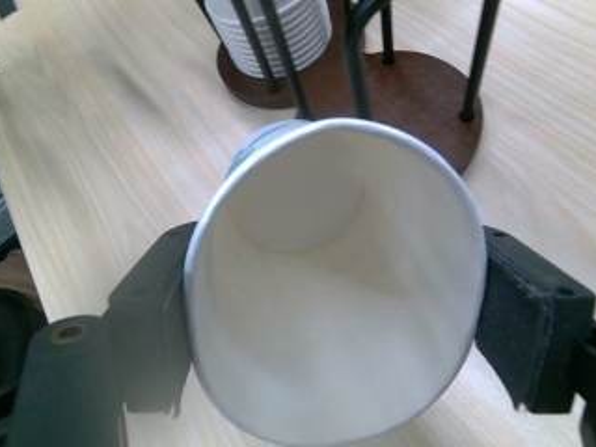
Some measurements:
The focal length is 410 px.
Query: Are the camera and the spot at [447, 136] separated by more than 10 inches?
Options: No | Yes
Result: No
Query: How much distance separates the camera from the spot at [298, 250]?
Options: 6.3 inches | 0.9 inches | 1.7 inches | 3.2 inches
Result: 6.3 inches
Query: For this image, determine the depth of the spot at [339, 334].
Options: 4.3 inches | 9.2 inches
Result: 4.3 inches
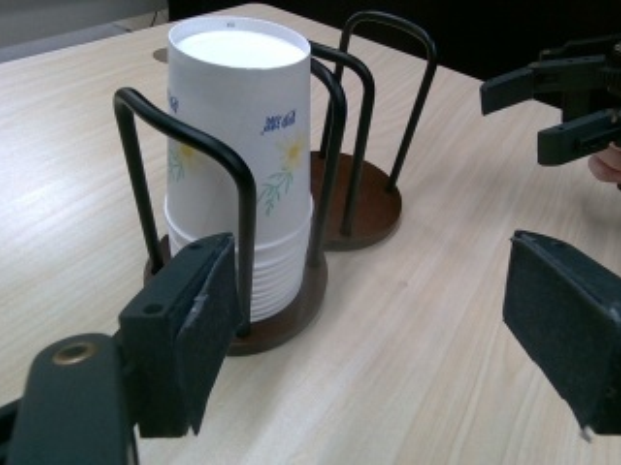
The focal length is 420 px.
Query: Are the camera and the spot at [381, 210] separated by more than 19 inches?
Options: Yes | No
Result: No
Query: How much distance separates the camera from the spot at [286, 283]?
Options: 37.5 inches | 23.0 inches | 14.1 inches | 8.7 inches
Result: 8.7 inches
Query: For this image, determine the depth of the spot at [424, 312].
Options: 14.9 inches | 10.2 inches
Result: 10.2 inches
